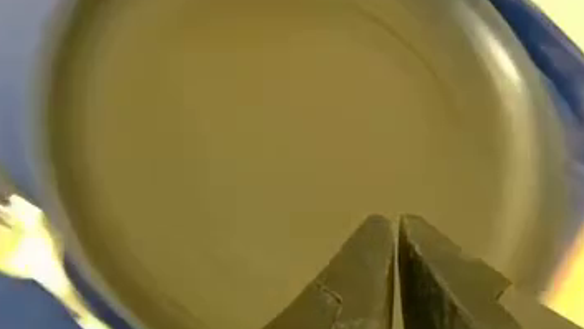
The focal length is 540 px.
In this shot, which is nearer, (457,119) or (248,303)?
(248,303)

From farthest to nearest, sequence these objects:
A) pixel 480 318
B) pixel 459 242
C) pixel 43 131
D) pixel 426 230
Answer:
1. pixel 459 242
2. pixel 43 131
3. pixel 426 230
4. pixel 480 318

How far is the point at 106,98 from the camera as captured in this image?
0.244m

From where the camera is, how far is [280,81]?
11.46 inches

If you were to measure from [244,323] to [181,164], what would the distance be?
7.7cm

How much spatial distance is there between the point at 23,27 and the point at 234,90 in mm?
109

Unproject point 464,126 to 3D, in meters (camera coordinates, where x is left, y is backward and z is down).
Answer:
(-0.101, -0.304, -0.022)

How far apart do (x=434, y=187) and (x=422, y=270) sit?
0.222 meters

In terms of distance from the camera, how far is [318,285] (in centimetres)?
7.3

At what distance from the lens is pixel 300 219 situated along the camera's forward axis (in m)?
0.261

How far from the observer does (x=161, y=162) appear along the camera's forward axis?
0.817 ft

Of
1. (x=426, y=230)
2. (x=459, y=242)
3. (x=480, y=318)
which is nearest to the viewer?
(x=480, y=318)

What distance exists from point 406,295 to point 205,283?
6.05 inches

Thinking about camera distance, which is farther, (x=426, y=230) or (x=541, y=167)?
(x=541, y=167)

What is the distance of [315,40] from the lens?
30.4 centimetres

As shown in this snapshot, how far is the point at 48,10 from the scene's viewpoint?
286 millimetres

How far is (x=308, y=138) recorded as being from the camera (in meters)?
0.284

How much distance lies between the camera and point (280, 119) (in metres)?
0.282

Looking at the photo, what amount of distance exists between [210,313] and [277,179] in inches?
2.93

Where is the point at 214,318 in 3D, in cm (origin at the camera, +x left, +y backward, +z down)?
(3.0, -21.9, 6.1)

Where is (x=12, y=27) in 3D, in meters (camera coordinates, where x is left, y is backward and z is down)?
(0.138, -0.277, -0.069)

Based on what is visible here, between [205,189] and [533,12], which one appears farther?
[533,12]

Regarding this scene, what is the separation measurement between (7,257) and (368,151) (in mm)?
175
